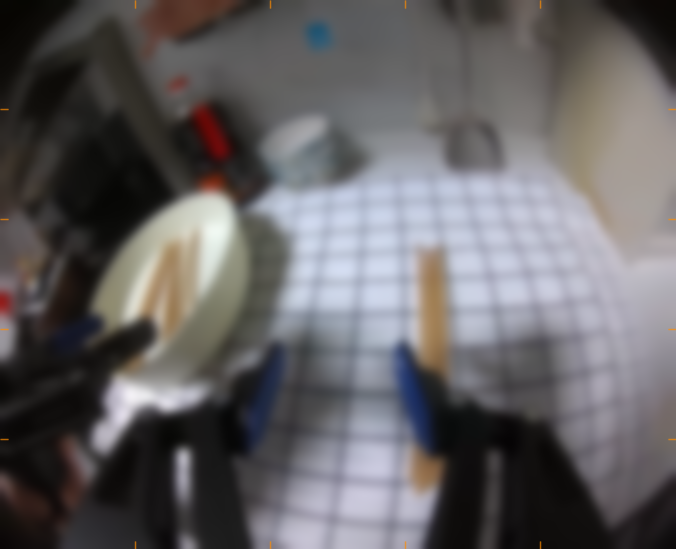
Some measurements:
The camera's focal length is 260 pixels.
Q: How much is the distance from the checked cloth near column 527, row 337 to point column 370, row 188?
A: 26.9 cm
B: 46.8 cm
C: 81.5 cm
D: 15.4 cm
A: A
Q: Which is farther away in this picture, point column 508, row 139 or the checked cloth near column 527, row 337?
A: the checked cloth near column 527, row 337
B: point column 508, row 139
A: B
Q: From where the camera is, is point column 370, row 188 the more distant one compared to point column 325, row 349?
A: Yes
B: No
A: A
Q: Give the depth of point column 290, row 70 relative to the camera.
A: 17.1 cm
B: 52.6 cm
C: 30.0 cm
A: C
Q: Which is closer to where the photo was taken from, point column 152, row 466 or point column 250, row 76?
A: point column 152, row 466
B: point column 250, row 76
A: A
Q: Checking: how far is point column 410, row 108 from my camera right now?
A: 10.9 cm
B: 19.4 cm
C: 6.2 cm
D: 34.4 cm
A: D
